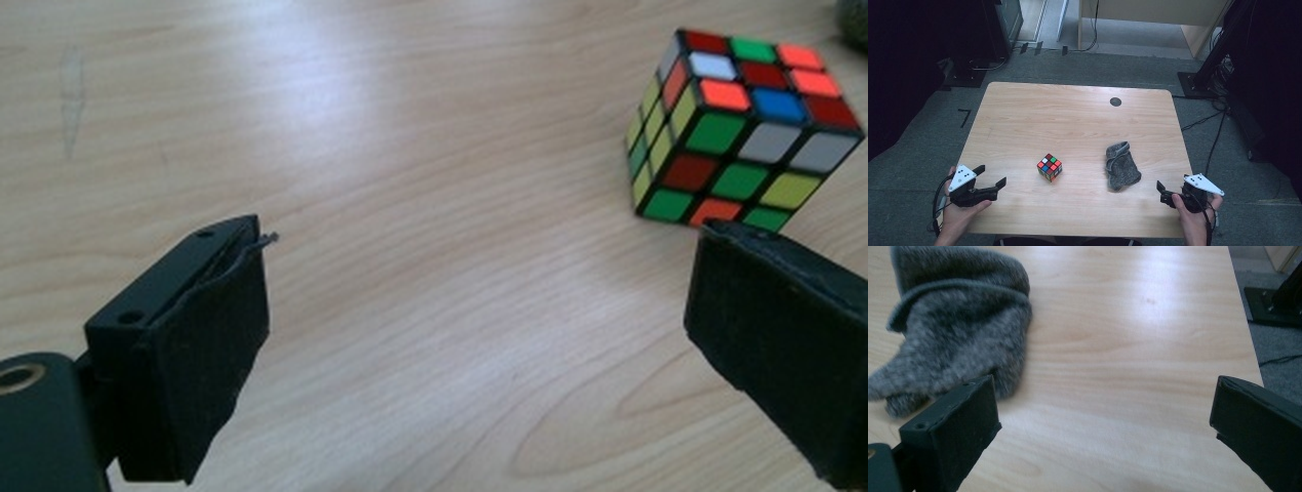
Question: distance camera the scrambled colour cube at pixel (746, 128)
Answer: 175 mm

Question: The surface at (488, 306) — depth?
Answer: 184 mm

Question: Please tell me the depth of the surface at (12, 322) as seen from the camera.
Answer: 163 mm

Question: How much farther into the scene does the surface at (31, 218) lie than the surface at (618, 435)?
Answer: 30 mm

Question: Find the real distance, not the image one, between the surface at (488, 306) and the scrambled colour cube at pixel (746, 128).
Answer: 107 mm

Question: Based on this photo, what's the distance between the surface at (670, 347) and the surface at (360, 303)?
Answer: 108 mm

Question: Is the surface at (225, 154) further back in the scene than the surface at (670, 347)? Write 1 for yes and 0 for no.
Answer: 1

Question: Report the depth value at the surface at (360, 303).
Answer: 179 mm

